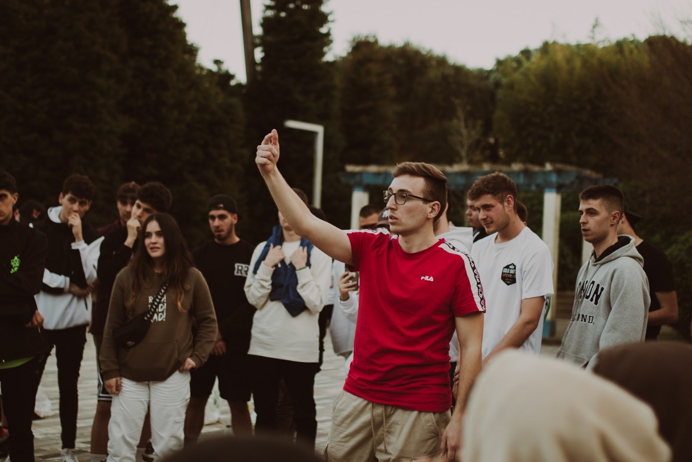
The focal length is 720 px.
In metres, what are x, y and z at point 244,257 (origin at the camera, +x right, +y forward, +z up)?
(-0.90, 6.34, -0.23)

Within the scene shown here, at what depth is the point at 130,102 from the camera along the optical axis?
23.5 meters

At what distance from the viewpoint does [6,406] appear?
4891 mm

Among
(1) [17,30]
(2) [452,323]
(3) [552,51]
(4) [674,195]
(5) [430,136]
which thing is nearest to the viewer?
(2) [452,323]

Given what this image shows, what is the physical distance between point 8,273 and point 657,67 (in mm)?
15794

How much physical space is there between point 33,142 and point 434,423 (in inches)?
794

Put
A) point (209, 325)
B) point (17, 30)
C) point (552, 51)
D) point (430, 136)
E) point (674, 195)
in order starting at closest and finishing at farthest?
point (209, 325), point (674, 195), point (17, 30), point (552, 51), point (430, 136)

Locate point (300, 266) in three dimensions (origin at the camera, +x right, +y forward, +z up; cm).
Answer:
(-37, 582, -29)

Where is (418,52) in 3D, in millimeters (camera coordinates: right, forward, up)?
(4447, 43938, 10892)

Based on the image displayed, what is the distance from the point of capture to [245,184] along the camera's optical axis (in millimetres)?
31828

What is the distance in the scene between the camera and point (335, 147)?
32.6m

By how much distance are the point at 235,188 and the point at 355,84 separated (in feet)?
37.2

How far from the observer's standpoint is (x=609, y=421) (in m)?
1.33

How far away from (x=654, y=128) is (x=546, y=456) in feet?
53.9

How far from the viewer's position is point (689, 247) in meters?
13.8

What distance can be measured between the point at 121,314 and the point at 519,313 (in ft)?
9.06

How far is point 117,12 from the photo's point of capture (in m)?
22.8

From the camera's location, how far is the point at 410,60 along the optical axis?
43.7 meters

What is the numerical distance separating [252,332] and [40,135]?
17597 millimetres

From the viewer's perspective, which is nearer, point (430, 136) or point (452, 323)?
point (452, 323)

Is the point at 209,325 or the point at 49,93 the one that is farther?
the point at 49,93

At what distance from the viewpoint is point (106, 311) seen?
6.12 m

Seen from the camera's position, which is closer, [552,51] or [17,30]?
[17,30]
